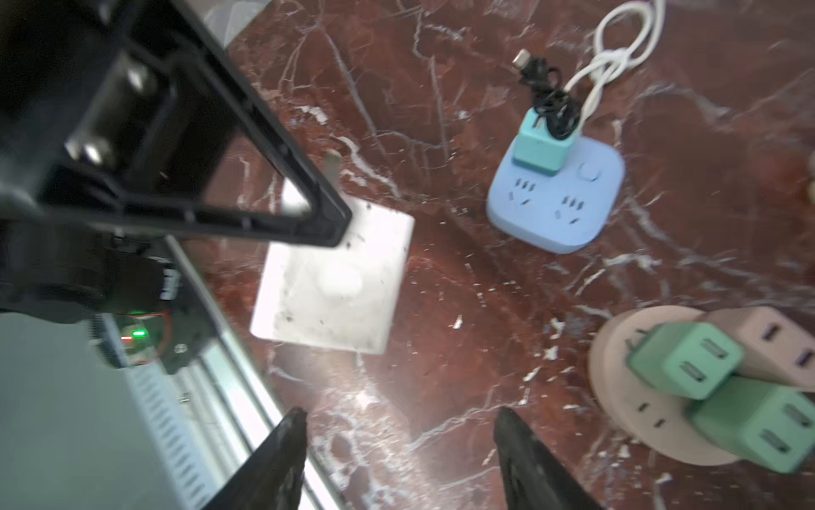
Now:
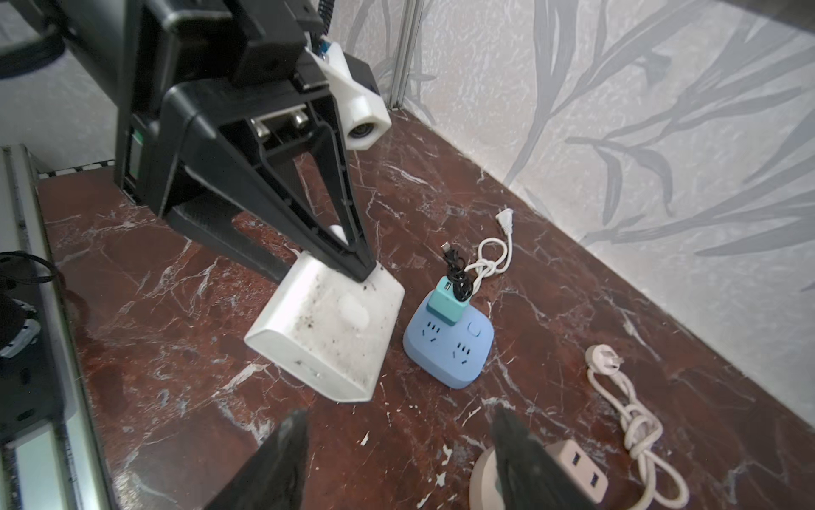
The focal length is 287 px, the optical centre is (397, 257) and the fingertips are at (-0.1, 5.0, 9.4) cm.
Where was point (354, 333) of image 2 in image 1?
[345, 303]
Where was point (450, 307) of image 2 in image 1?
[545, 151]
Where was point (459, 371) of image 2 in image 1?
[566, 234]
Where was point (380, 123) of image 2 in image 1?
out of view
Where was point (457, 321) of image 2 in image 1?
[560, 167]
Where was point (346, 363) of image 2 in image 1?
[343, 336]
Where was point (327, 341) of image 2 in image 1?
[314, 325]
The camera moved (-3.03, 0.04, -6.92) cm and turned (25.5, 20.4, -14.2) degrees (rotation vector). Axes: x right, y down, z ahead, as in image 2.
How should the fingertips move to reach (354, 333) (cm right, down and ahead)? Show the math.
Same point in image 1: (345, 303)
Lens distortion: small
Without the rotation = (345, 303) rotated by (-25.5, -20.4, 14.2) degrees = (167, 440)
Disparity in x = 167 - 354 = -187 px
Pixels from centre = 167 - 397 = -230 px
Depth = (focal length * move right - pixels from centre * move ahead) / disparity = (287 * (-3.03) - (-230) * (-6.92)) / (-187) = (-869.61 - 1591.6) / (-187) = -2461.21 / (-187) = 13.2 cm
Right of the camera: about -2.0 cm
Down from the camera: about 3.3 cm
From the fingertips = (right, down, depth) - fingertips = (-2.0, 3.3, 13.2) - (-0.1, 5.0, 9.4) = (-1.9, -1.7, 3.8) cm
Is that point where the fingertips would close? no
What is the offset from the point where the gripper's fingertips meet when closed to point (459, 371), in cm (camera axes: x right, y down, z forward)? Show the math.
Same point in image 1: (566, 234)
Lens distortion: small, but non-square pixels can throw off triangulation
Depth: about 32.6 cm
Right of the camera: about 7.1 cm
Down from the camera: about 12.2 cm
From the fingertips = (right, down, depth) - fingertips = (7.1, 12.2, 32.6) - (-0.1, 5.0, 9.4) = (7.2, 7.2, 23.2) cm
Is that point where the fingertips would close? no
